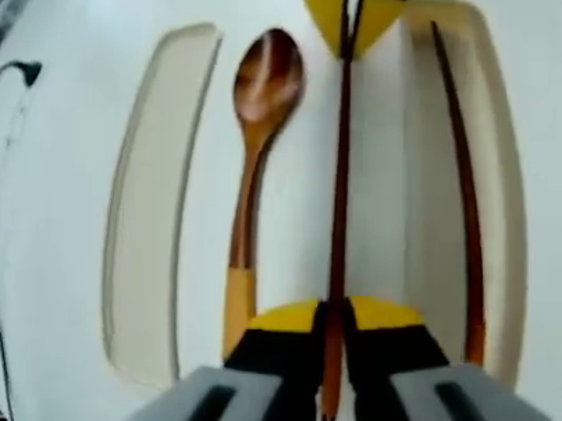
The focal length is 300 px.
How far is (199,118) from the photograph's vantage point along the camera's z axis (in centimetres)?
16.3

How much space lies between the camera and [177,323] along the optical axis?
143mm

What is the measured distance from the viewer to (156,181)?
0.161 m

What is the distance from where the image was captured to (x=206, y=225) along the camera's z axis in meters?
0.148

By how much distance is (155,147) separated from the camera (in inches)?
6.56

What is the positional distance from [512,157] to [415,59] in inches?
3.13

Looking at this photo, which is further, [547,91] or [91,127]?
[91,127]

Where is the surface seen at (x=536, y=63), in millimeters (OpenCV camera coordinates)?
(163, -92, 115)

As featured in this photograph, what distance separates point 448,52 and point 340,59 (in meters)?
0.067

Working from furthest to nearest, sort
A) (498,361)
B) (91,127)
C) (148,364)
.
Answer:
(91,127) > (148,364) > (498,361)

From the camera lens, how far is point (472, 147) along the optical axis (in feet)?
0.393

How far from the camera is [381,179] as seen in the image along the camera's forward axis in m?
0.130

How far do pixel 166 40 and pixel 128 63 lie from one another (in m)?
0.039

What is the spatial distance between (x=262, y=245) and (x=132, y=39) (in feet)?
0.708

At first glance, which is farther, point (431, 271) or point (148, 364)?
point (148, 364)

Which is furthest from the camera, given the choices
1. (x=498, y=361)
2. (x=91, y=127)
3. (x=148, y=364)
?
(x=91, y=127)

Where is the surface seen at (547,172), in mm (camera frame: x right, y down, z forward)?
(141, -15, 106)

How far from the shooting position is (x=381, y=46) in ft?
0.470

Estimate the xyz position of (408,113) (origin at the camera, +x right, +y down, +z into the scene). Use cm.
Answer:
(6.4, -4.9, 13.2)

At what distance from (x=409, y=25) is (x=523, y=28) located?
3.72 inches

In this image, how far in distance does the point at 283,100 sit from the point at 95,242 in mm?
153

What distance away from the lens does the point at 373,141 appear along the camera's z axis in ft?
0.441

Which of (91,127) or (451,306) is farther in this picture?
(91,127)
